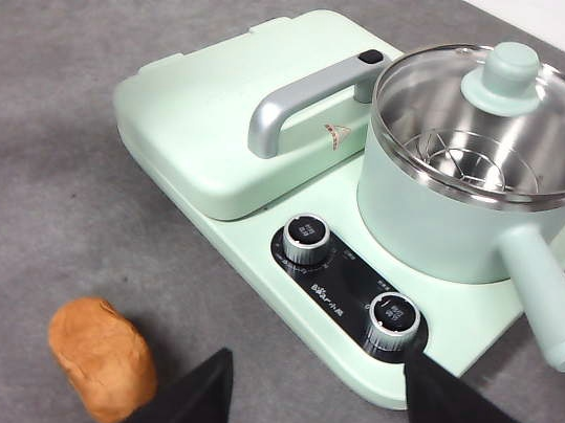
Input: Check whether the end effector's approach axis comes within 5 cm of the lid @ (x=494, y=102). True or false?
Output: false
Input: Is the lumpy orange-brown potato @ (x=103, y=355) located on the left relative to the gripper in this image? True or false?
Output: true
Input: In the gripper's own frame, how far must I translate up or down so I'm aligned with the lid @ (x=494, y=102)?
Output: up by 2 in
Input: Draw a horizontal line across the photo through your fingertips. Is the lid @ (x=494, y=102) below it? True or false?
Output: false
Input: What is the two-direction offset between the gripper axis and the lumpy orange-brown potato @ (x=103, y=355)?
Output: left by 5 in, down by 4 in
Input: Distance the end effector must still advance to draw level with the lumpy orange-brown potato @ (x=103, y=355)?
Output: 6 in
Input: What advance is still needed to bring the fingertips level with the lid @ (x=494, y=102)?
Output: 8 in
